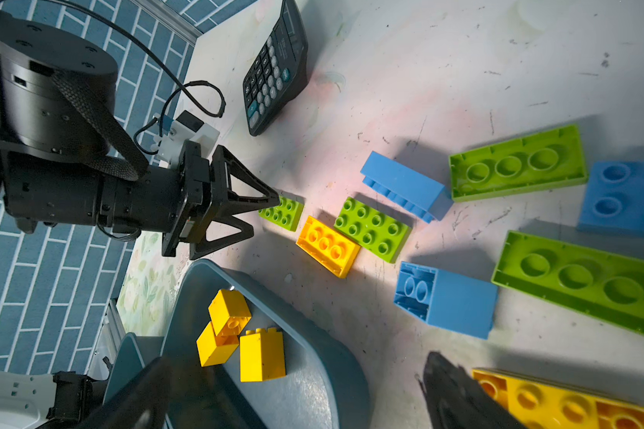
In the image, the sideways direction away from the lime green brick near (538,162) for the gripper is left.
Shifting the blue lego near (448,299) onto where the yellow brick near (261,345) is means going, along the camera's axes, 12.1 centimeters left, 6.9 centimeters down and 9.5 centimeters forward.
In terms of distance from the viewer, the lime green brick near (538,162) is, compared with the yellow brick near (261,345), closer.
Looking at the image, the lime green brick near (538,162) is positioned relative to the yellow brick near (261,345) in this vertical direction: up.
